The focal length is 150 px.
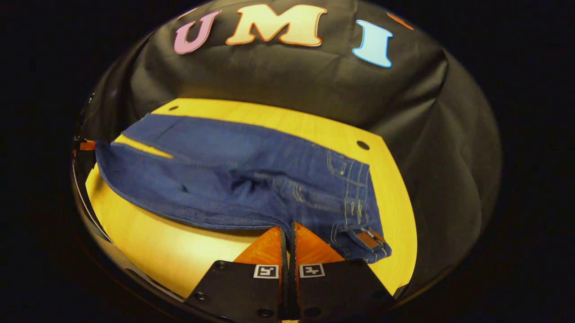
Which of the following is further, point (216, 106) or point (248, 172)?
point (216, 106)

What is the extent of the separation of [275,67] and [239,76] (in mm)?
168

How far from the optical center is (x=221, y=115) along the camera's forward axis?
1.630 ft

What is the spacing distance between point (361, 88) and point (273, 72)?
377 millimetres

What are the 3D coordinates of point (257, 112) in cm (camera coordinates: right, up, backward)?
(-12.4, 25.3, -57.0)

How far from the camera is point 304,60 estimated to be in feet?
1.401

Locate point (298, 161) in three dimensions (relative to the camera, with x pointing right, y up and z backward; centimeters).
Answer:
(2.9, 0.9, -34.2)

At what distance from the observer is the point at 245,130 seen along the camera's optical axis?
396 mm

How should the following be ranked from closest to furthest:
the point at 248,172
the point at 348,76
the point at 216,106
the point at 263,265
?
1. the point at 263,265
2. the point at 248,172
3. the point at 348,76
4. the point at 216,106

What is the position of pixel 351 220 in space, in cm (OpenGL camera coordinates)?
(11.9, -11.6, -23.3)

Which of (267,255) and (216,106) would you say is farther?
(216,106)

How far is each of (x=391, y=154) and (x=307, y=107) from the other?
597mm

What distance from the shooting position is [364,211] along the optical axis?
25.2 cm

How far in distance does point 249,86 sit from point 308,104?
0.281 metres

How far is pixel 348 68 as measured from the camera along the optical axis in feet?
1.382

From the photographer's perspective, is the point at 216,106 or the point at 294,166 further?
the point at 216,106

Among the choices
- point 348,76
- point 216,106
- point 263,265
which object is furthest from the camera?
point 216,106

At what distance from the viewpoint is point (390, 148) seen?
2.261 ft

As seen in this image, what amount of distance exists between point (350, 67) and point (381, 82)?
165 millimetres

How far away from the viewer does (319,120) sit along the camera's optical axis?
60.1 centimetres

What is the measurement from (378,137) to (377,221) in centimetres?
53.8

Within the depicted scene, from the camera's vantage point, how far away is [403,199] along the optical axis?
1.049 ft

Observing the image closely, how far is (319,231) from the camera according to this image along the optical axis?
0.211m
